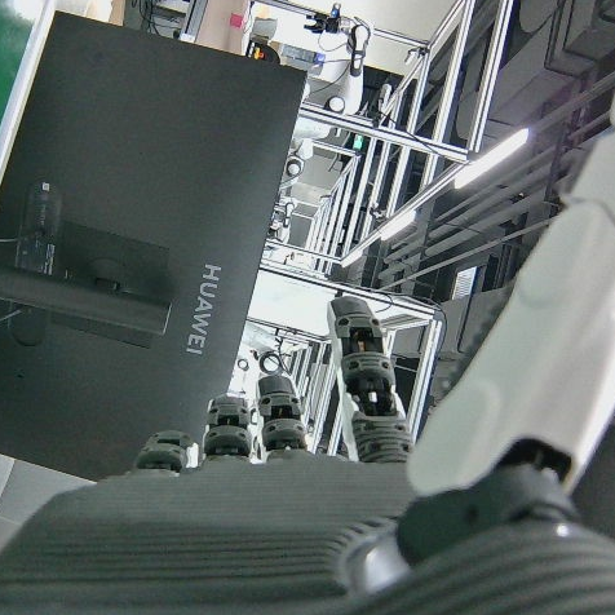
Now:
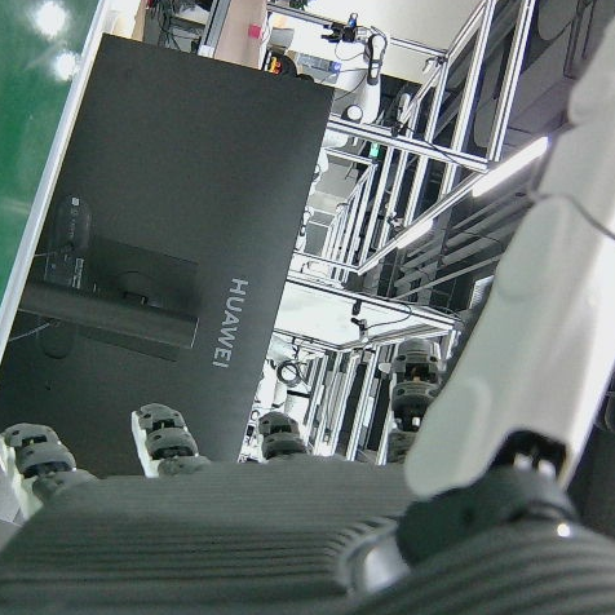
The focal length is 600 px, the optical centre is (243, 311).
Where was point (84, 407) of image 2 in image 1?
[57, 395]
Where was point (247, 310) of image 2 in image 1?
[220, 296]
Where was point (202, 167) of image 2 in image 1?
[173, 151]
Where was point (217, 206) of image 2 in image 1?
[189, 191]
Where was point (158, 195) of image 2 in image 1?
[129, 180]
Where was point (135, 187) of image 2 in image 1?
[105, 172]
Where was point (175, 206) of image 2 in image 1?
[146, 191]
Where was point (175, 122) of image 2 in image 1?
[145, 105]
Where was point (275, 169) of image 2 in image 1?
[247, 154]
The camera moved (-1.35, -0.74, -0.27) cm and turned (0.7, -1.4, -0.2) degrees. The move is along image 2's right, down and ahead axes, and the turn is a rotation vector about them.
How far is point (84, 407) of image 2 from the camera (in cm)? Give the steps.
Match in image 1: (57, 395)
Lens distortion: small
With the camera's turn undone = (57, 395) rotated by (-0.7, 1.4, 0.2) degrees = (72, 401)
Disparity in x = 72 - 84 = -12 px
Pixels from centre = 72 - 243 = -171 px
Depth = (focal length * move right - pixels from centre * move ahead) / disparity = (600 * (-1.35) - (-171) * (-0.27)) / (-12) = (-810 - 46.17) / (-12) = -856.17 / (-12) = 71.3 cm
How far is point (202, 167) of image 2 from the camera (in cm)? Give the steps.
Match in image 1: (173, 151)
Lens distortion: small
With the camera's turn undone = (173, 151) rotated by (-0.7, 1.4, 0.2) degrees = (189, 159)
Disparity in x = 189 - 202 = -13 px
Pixels from centre = 189 - 243 = -54 px
Depth = (focal length * move right - pixels from centre * move ahead) / disparity = (600 * (-1.35) - (-54) * (-0.27)) / (-13) = (-810 - 14.58) / (-13) = -824.58 / (-13) = 63.4 cm
